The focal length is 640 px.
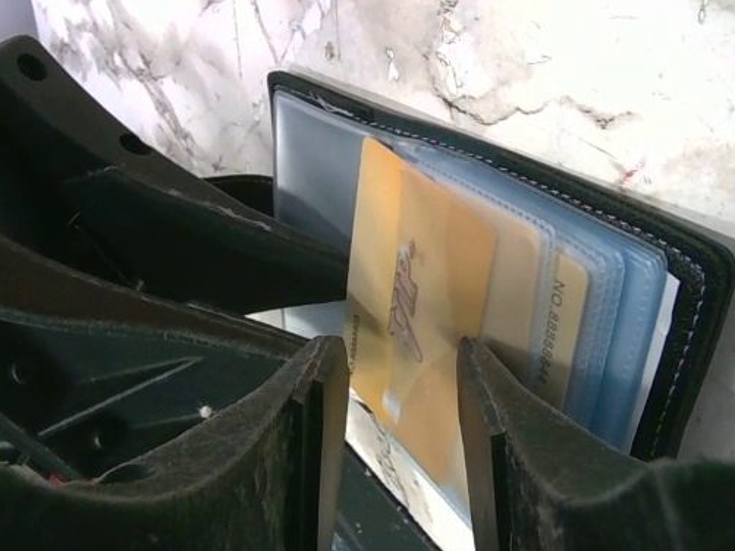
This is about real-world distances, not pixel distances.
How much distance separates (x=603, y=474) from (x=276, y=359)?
10.4 centimetres

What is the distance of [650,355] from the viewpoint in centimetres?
10.8

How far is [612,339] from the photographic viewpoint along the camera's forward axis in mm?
115

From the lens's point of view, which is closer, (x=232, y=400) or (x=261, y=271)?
(x=232, y=400)

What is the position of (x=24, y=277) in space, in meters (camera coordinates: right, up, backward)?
(-0.078, 0.000, -0.152)

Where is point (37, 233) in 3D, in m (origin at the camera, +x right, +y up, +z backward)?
(-0.093, 0.012, -0.188)

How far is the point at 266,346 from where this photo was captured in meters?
0.161

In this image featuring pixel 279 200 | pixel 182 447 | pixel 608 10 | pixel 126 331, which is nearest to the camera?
pixel 182 447

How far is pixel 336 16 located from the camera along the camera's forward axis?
17.9 centimetres

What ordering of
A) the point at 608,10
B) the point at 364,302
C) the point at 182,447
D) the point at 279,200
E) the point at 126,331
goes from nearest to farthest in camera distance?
the point at 182,447
the point at 608,10
the point at 126,331
the point at 364,302
the point at 279,200

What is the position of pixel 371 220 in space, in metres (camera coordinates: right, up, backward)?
(0.002, 0.015, -0.173)

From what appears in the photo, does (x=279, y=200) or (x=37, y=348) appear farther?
(x=279, y=200)

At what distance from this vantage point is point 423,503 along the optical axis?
215 mm

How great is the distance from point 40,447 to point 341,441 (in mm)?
87

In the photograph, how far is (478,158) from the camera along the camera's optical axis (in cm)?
14.1

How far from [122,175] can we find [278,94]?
0.176 feet

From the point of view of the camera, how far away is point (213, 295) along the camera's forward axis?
0.683 ft

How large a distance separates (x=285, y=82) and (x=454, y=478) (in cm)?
13.0

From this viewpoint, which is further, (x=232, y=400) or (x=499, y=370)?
(x=232, y=400)

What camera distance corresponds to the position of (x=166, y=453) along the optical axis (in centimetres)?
8.5

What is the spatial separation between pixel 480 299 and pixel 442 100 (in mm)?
49

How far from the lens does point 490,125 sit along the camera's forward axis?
140mm

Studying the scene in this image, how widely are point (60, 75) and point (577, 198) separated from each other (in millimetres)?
151
